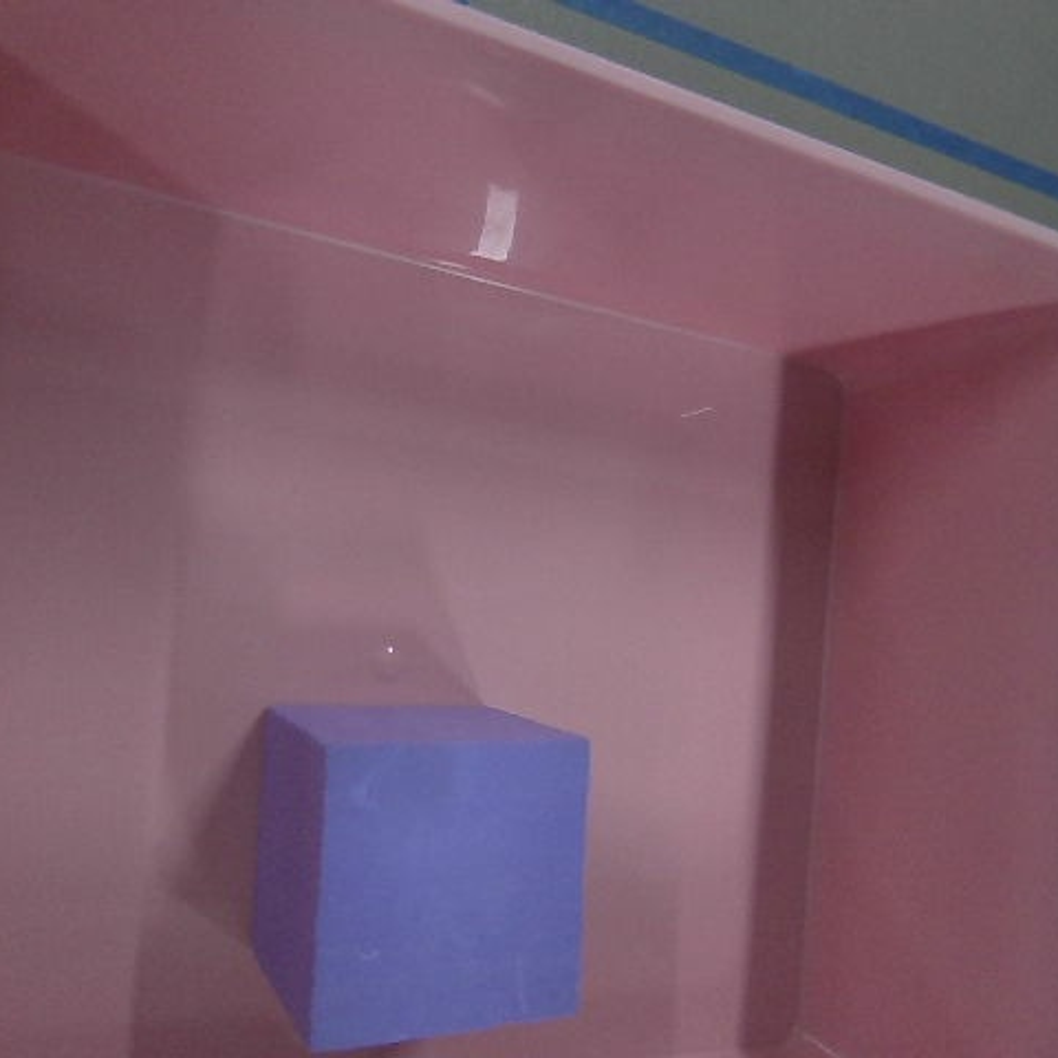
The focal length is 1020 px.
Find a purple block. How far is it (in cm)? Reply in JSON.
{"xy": [419, 854], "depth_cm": 21.3}
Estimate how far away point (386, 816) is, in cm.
21.0
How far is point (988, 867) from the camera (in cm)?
27.8
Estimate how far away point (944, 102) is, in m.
0.382
